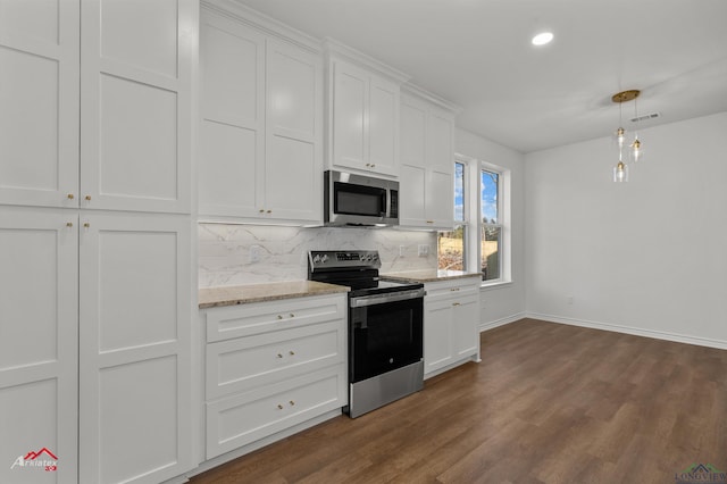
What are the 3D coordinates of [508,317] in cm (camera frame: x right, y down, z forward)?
(227, 118, 543)

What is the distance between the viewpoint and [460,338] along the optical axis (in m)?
3.48

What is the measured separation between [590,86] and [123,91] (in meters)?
3.85

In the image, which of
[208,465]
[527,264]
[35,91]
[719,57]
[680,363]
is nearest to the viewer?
[35,91]

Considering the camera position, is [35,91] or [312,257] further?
[312,257]

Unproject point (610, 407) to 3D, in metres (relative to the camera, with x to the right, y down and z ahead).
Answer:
(1.90, 1.27, 2.67)

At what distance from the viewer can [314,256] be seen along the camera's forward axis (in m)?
2.96

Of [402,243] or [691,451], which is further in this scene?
[402,243]

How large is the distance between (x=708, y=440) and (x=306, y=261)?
9.85 feet

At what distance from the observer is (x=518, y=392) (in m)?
2.93

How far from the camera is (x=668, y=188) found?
444 centimetres

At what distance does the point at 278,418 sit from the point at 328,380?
405 millimetres

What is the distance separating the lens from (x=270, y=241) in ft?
9.02

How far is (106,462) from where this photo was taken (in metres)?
1.56

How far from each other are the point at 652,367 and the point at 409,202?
2979 mm

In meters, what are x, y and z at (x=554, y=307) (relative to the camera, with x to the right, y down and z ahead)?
(3.04, 1.04, 5.51)

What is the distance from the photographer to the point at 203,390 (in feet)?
6.19

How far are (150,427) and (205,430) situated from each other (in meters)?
0.30

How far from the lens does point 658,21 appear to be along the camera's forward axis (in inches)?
93.0

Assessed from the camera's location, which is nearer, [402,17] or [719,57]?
[402,17]

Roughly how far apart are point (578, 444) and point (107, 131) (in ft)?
10.2

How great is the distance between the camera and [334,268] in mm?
3051

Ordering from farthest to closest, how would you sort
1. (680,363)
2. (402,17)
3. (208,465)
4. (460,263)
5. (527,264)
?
(527,264)
(460,263)
(680,363)
(402,17)
(208,465)
